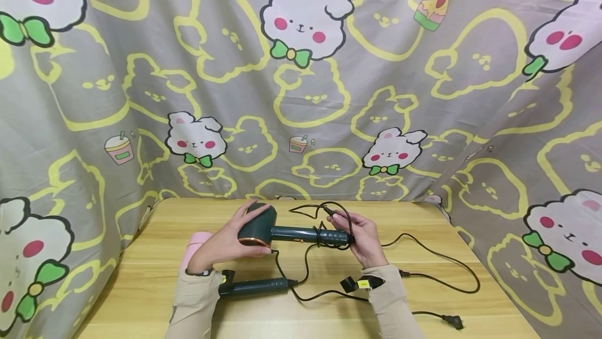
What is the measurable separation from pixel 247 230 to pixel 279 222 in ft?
0.862

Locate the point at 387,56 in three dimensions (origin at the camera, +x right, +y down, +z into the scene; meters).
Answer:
(0.209, -0.306, 0.530)

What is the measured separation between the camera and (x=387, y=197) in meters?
0.815

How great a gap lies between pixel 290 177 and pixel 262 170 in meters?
0.098

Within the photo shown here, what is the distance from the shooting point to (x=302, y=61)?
52.5 cm

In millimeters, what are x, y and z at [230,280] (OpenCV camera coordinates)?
(-145, 249, 447)

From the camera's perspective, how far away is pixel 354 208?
0.791 metres

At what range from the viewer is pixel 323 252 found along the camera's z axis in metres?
0.627

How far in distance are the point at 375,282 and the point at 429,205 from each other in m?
0.553

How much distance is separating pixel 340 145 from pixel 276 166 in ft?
0.719

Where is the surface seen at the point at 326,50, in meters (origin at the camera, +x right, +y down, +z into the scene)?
(0.060, -0.317, 0.522)

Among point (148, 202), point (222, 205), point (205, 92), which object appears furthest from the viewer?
point (222, 205)

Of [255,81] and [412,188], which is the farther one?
[412,188]

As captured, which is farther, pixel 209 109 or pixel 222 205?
pixel 222 205

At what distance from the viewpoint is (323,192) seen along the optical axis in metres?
0.796

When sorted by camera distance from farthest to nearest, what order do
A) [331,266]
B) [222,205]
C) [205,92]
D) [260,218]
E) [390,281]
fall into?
[222,205] > [331,266] > [205,92] > [260,218] > [390,281]

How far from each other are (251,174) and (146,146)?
1.046 ft

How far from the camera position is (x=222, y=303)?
0.495 m

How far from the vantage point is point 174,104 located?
555 mm

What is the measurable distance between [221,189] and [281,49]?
50.1cm

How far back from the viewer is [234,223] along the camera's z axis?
0.448 meters

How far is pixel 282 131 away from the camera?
0.638 meters

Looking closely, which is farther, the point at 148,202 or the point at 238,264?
the point at 148,202
